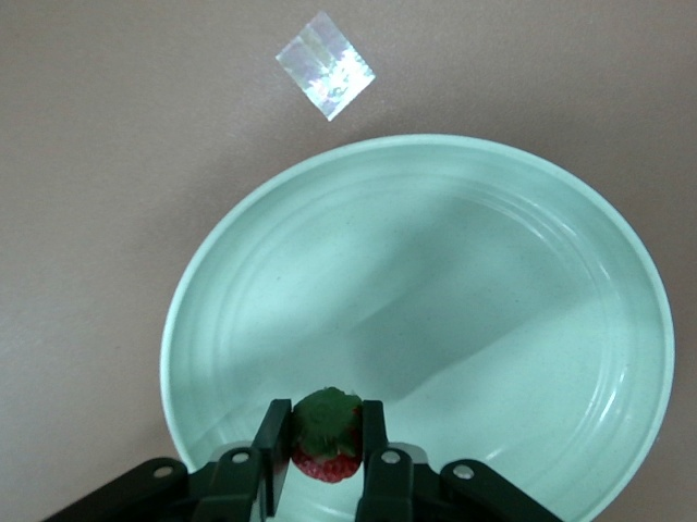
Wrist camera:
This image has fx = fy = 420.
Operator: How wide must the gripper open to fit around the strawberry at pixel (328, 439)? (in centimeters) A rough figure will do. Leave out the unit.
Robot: 2
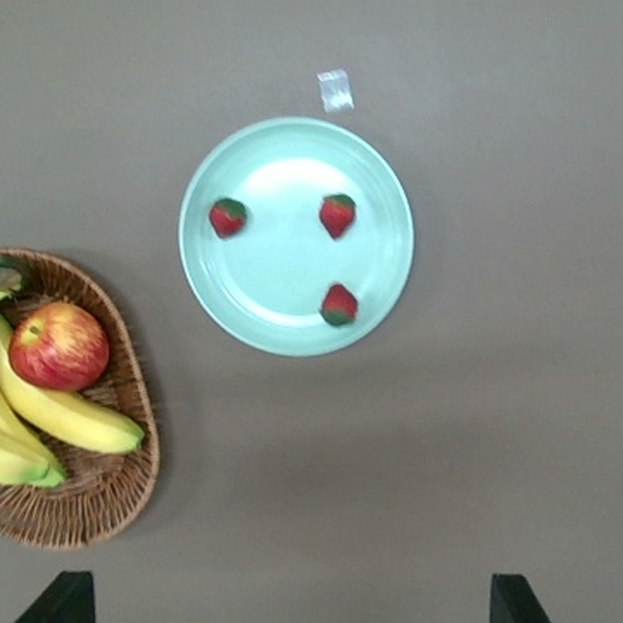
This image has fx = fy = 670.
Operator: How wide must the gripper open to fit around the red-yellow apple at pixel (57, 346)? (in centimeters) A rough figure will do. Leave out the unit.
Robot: 8
